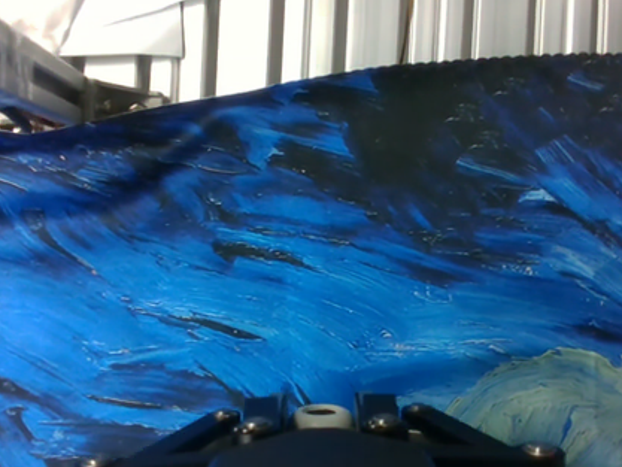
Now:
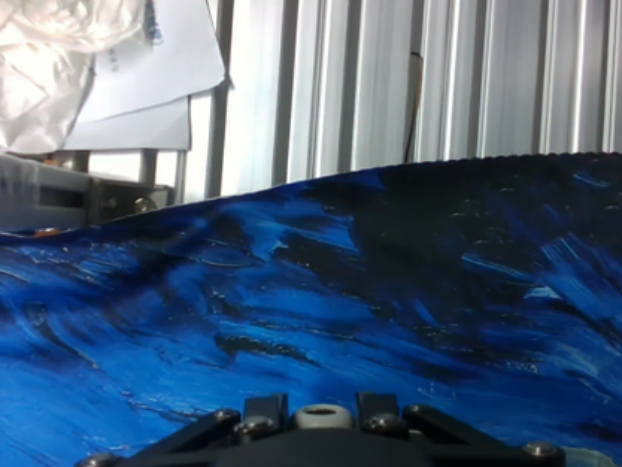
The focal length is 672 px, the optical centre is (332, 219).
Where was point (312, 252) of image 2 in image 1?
[307, 158]
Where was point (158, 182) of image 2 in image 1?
[153, 89]
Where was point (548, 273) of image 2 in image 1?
[542, 176]
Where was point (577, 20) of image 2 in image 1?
out of view
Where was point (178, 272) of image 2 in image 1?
[174, 178]
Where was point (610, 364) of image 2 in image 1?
[606, 266]
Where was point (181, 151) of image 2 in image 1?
[174, 59]
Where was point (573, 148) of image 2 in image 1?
[567, 49]
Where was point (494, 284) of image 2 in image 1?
[489, 187]
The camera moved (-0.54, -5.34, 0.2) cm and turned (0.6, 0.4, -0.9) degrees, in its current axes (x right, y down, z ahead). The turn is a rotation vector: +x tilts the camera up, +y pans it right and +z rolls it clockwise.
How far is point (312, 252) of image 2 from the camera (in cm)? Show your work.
In image 1: (307, 158)
Lens distortion: small
Corrected for the turn = (307, 158) rotated by (-0.6, -0.4, 0.9) degrees = (303, 165)
Disparity in y = 165 - 252 = -87 px
Pixels from centre = 165 - 219 = -54 px
Depth = (focal length * move down - pixels from centre * move ahead) / disparity = (672 * (-5.34) - (-54) * 0.2) / (-87) = (-3588.48 - (-10.8)) / (-87) = -3577.68 / (-87) = 41.1 cm
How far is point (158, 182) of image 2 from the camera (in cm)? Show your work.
In image 1: (153, 89)
Lens distortion: small
Corrected for the turn = (153, 89) rotated by (-0.6, -0.4, 0.9) degrees = (150, 93)
Disparity in y = 93 - 182 = -89 px
Pixels from centre = 93 - 219 = -126 px
Depth = (focal length * move down - pixels from centre * move ahead) / disparity = (672 * (-5.34) - (-126) * 0.2) / (-89) = (-3588.48 - (-25.2)) / (-89) = -3563.28 / (-89) = 40.0 cm
